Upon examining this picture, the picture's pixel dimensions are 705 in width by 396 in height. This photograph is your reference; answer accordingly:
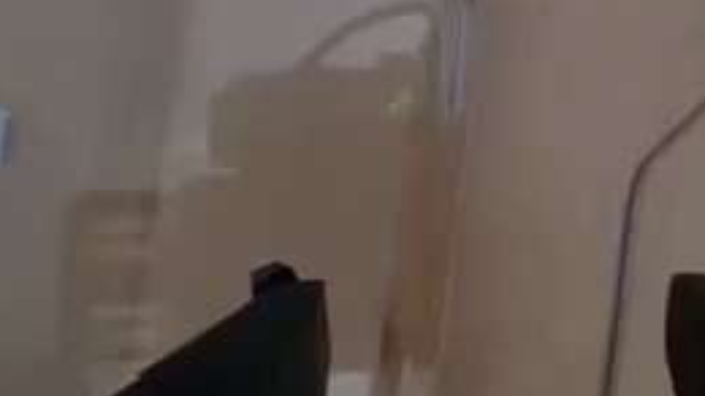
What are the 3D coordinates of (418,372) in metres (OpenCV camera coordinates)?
(0.014, 0.036, 0.183)

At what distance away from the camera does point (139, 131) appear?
175 mm

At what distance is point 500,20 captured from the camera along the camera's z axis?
17.8 centimetres

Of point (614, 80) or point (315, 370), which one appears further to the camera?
point (614, 80)

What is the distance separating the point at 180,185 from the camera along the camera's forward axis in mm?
177

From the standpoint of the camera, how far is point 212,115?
17.6 cm

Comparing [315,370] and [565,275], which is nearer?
[315,370]

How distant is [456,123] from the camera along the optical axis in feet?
0.589

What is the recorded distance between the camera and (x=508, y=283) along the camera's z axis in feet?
0.600

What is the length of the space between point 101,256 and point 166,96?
34 mm

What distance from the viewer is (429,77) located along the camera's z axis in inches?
7.02

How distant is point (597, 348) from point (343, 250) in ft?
0.193

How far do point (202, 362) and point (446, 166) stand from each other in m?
0.109

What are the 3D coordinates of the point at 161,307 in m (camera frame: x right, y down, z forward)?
(-0.037, 0.022, 0.178)

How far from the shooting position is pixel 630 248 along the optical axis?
0.605 feet

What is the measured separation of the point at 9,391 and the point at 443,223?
9.1cm

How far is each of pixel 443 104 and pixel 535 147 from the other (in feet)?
0.071

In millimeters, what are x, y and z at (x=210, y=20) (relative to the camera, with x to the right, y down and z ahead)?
(-28, -35, 174)

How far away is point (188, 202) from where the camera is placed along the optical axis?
0.177 m

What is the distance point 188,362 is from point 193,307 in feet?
0.334

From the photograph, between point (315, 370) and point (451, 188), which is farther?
point (451, 188)
